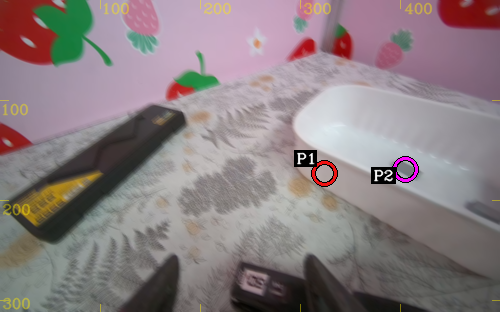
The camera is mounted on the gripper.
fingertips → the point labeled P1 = 14.7 cm
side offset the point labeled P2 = 21.3 cm right
